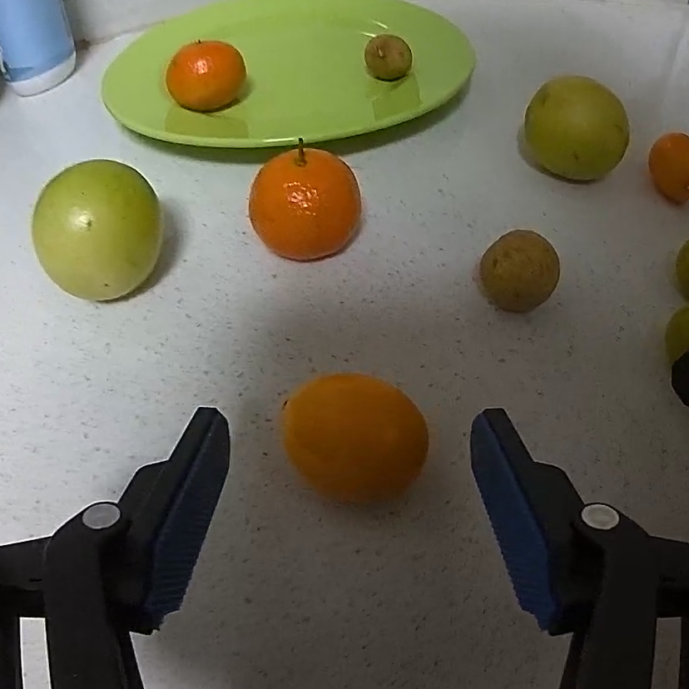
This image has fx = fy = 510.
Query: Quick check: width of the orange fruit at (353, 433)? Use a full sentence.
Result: In reality, the orange fruit at (353, 433) is 3.6 cm wide.
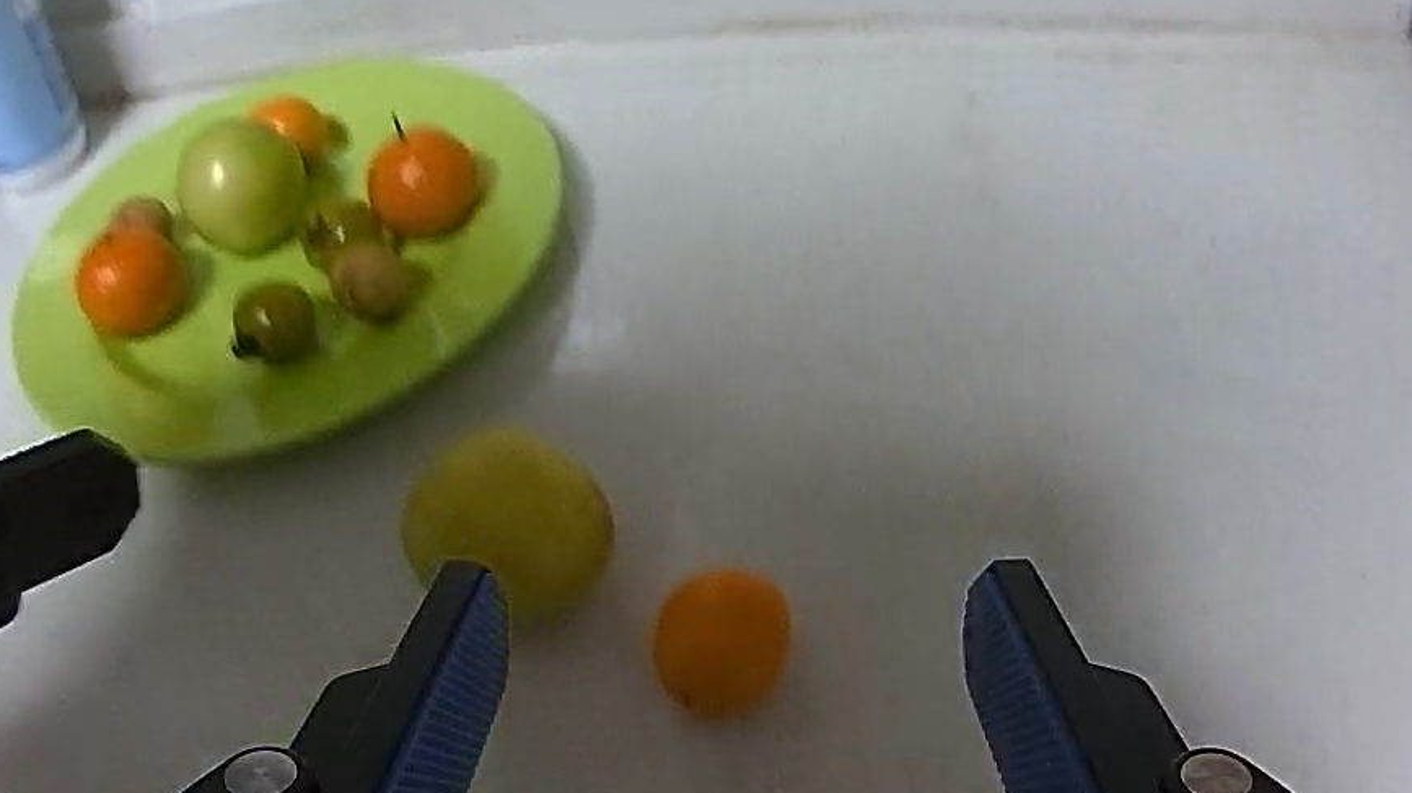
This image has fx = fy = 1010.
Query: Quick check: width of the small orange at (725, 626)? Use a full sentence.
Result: In reality, the small orange at (725, 626) is 3.1 cm wide.
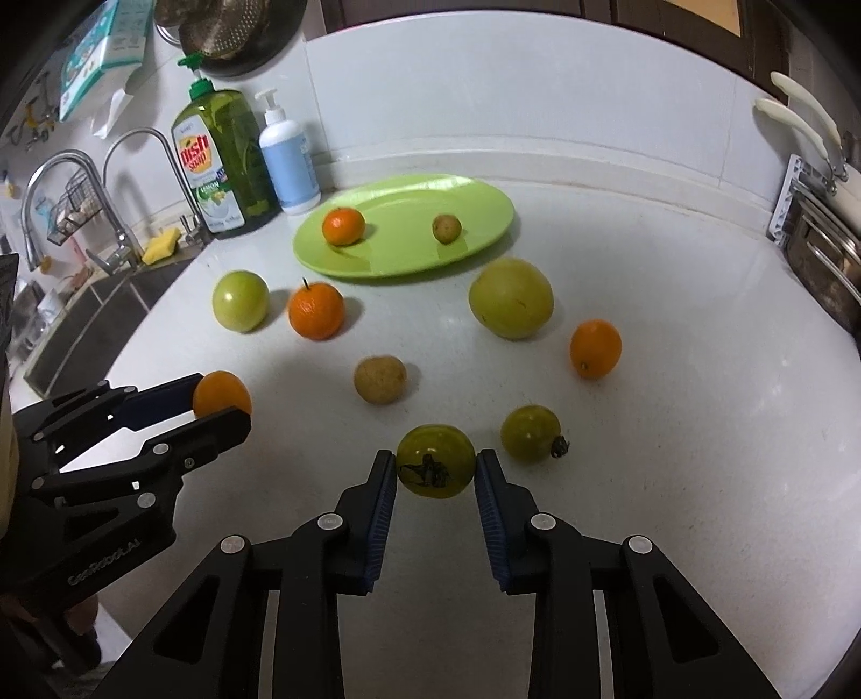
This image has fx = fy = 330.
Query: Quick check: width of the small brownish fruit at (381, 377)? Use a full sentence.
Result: In reality, the small brownish fruit at (381, 377) is 2.9 cm wide.
